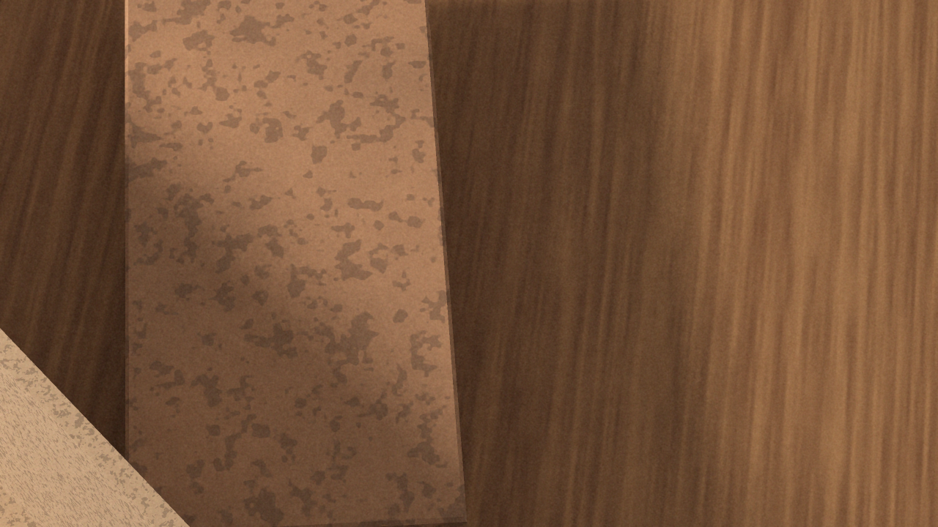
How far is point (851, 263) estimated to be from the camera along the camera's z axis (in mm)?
597

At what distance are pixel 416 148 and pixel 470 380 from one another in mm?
51

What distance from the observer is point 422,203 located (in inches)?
22.37

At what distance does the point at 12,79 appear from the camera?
0.620 m

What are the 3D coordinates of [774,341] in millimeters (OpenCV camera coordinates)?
(66, 17, 587)

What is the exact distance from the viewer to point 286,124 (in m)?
0.578

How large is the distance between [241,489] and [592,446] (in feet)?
0.268

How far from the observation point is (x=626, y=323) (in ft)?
1.931

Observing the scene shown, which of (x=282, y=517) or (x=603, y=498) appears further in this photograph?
(x=603, y=498)

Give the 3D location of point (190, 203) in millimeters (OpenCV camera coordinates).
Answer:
(-58, -13, 567)

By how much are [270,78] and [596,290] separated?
85 millimetres

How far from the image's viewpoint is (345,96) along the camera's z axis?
582 millimetres

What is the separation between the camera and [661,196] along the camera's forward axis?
606 millimetres

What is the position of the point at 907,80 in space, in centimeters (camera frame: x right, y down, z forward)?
(10.1, -4.2, 62.4)

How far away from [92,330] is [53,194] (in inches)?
1.46

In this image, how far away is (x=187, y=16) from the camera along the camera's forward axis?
59.3cm

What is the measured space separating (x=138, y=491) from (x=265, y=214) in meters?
0.100

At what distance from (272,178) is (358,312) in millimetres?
38

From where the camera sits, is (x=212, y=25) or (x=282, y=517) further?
(x=212, y=25)

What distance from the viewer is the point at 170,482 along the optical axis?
533mm
